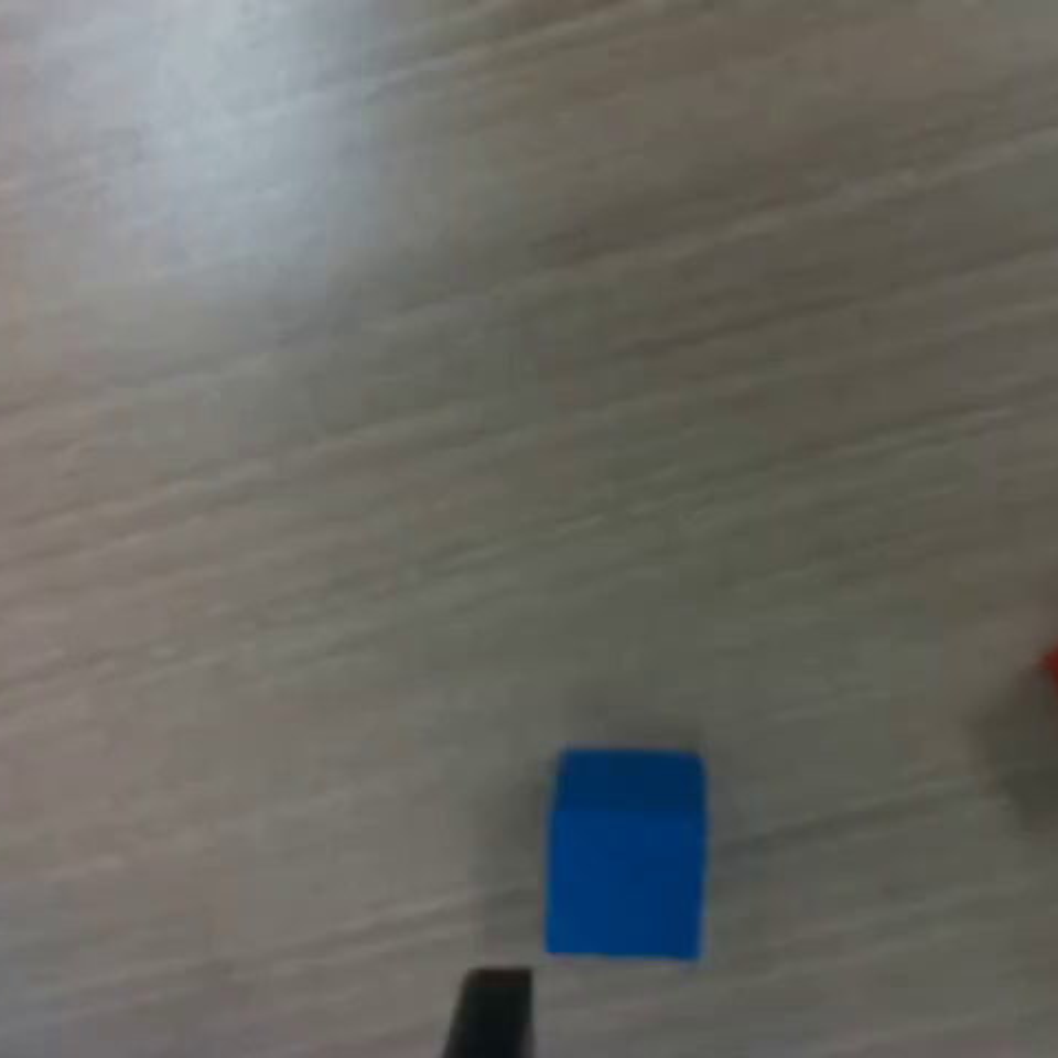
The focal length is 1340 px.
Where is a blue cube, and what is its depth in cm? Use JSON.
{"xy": [631, 805], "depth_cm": 21.8}
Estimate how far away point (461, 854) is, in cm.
24.3
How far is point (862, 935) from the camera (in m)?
0.244
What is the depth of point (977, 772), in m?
0.238
